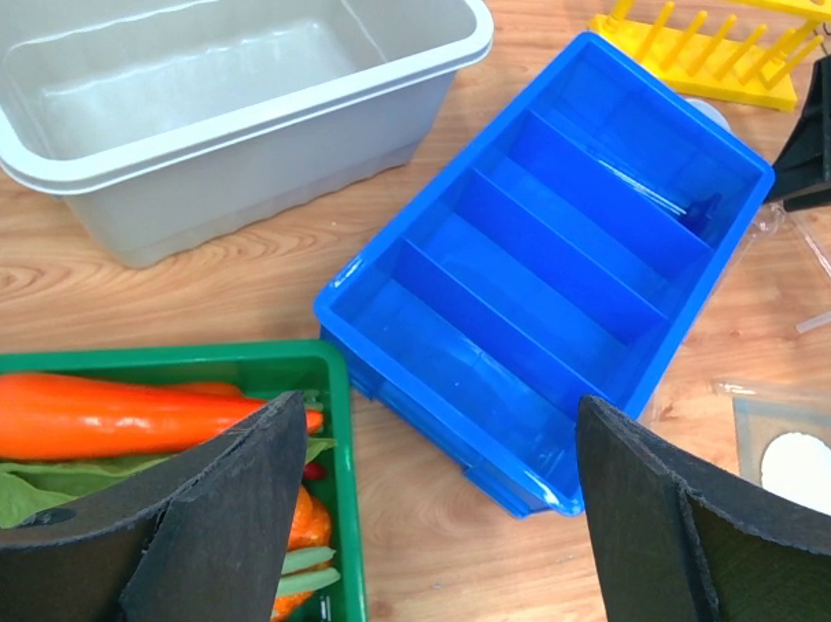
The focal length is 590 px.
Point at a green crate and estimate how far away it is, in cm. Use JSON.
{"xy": [270, 369], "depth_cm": 36.6}
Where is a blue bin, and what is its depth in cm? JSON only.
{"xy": [444, 302], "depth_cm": 42.7}
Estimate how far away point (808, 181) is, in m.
0.472
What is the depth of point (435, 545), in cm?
39.4
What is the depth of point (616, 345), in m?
0.475
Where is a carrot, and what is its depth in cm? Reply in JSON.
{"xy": [40, 417], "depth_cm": 29.2}
